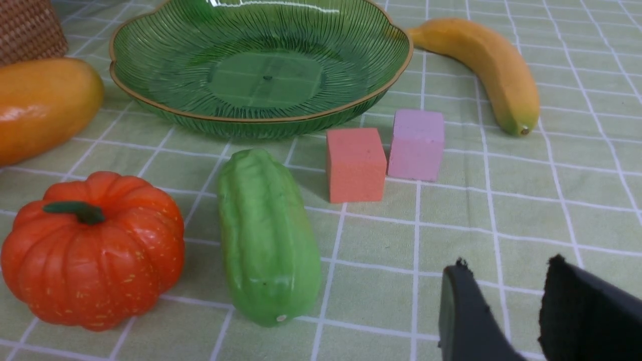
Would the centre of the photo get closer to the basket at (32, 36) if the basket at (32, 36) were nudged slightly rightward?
yes
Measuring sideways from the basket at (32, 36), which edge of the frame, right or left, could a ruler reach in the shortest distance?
left
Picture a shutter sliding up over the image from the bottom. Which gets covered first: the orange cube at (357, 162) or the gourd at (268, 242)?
the gourd
